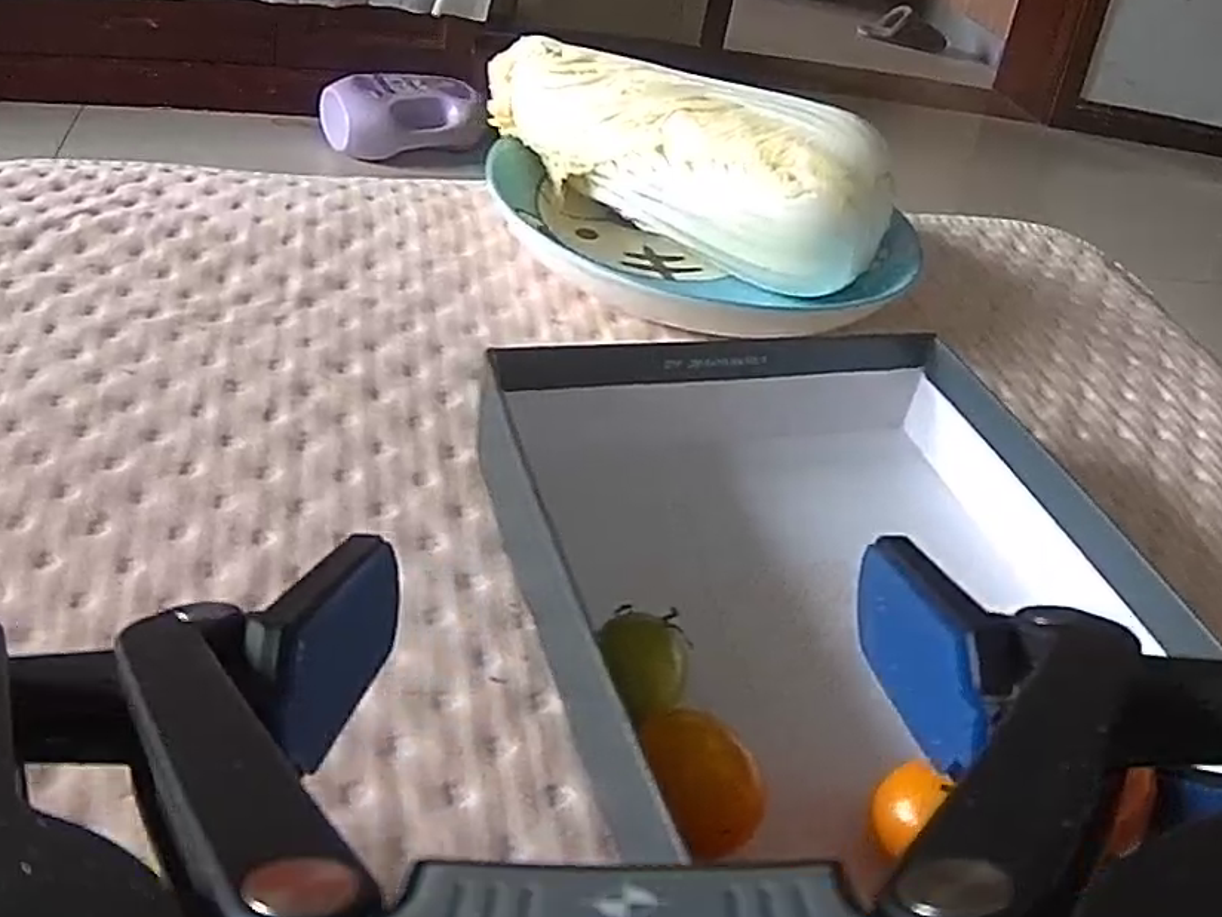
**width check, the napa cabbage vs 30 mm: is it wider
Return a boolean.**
true

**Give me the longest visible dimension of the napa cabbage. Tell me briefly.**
The estimate for the length of the napa cabbage is 199 mm.

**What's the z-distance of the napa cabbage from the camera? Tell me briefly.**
The depth of the napa cabbage is 468 mm.

